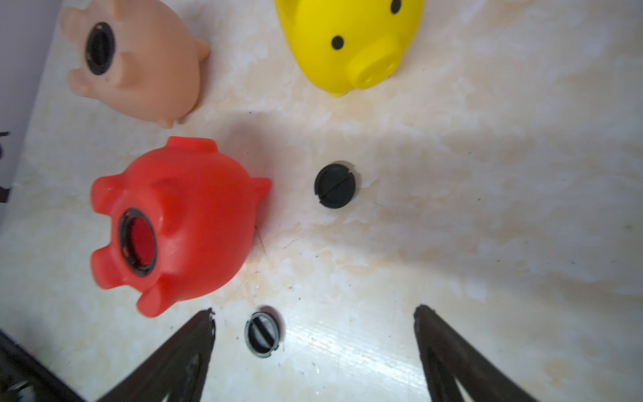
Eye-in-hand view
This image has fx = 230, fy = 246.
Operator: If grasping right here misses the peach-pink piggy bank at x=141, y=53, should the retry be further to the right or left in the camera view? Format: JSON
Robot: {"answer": "left"}
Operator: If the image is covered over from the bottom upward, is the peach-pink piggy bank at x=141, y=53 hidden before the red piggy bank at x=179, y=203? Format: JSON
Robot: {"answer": "no"}
